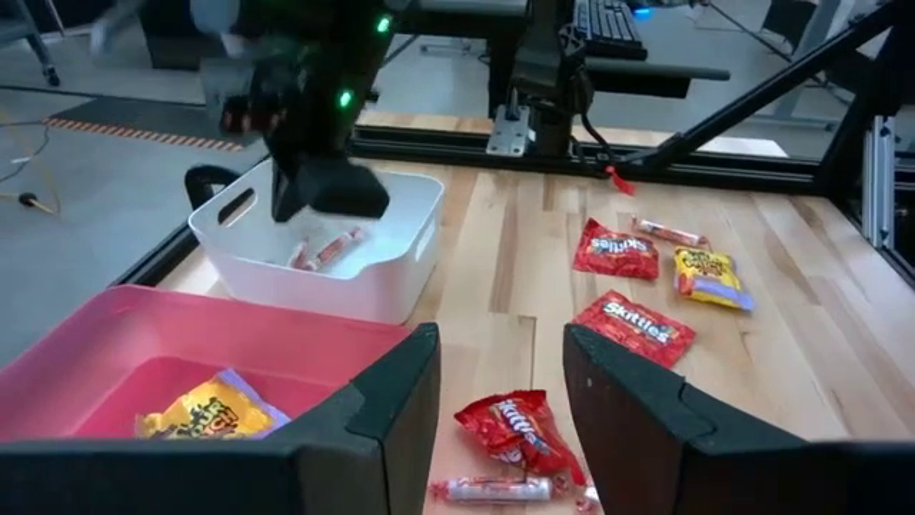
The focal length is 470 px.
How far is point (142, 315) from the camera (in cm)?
34.9
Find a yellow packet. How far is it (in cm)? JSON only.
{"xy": [706, 281], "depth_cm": 43.3}
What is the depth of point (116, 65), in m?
3.900
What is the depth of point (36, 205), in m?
2.184
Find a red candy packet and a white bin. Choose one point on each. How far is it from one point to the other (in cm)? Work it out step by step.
Red candy packet: pixel (655, 336), depth ≈ 38.8 cm
White bin: pixel (366, 288), depth ≈ 35.9 cm
Difference across the image ≈ 24.0 cm
Depth difference = 38.8 - 35.9 = 2.9 cm
Distance = sqrt(difference across the image^2 + depth difference^2) = sqrt(24.0^2 + 2.9^2) = 24.2 cm
